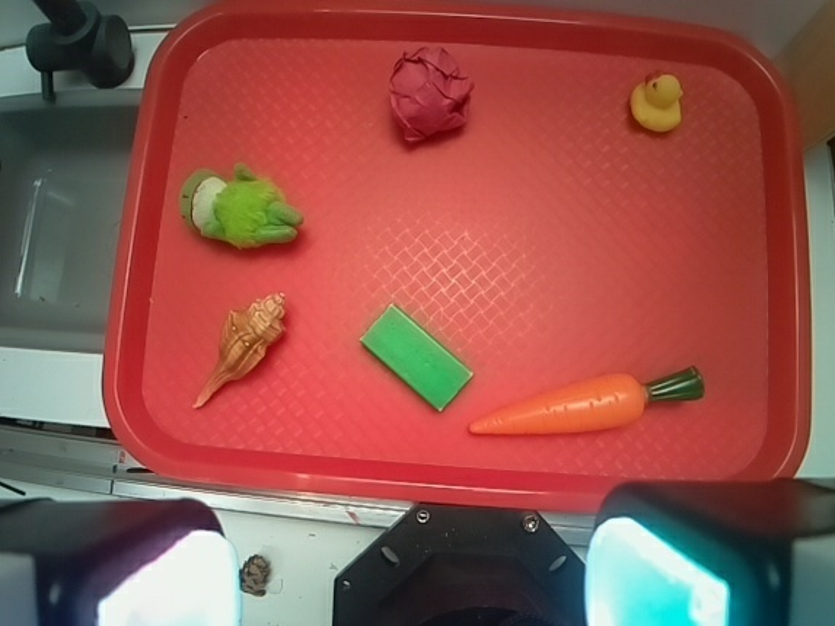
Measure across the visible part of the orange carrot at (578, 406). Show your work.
Physical span ≈ 12.9 cm
Edges: (469, 429), (702, 382)
Span in pixels = √((702 − 469)² + (429 − 382)²) = 238 px
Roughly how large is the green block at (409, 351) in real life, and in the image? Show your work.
Physical span ≈ 6.0 cm
Edges: (376, 322), (457, 393)
Span in pixels = √((457 − 376)² + (393 − 322)²) = 108 px
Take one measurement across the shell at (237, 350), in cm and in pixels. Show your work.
Physical span ≈ 2.4 cm
Edges: (221, 336), (256, 365)
Span in pixels = √((256 − 221)² + (365 − 336)²) = 45 px
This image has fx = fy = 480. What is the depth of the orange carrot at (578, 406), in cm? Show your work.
Distance = focal length × physical span / span in pixels = 480 × 12.9 / 238 = 26.0 cm
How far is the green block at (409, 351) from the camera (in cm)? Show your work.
Distance = focal length × physical span / span in pixels = 480 × 6.0 / 108 = 26.7 cm
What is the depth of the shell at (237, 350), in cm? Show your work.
Distance = focal length × physical span / span in pixels = 480 × 2.4 / 45 = 25.6 cm
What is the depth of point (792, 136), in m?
0.280
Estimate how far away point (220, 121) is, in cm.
30.8
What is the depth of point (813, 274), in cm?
29.0
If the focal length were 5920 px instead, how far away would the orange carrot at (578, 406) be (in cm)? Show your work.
Distance = focal length × physical span / span in pixels = 5920 × 12.9 / 238 = 320.9 cm
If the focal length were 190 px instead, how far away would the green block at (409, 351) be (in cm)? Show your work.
Distance = focal length × physical span / span in pixels = 190 × 6.0 / 108 = 10.6 cm
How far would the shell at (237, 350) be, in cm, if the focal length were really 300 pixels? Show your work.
Distance = focal length × physical span / span in pixels = 300 × 2.4 / 45 = 16.0 cm
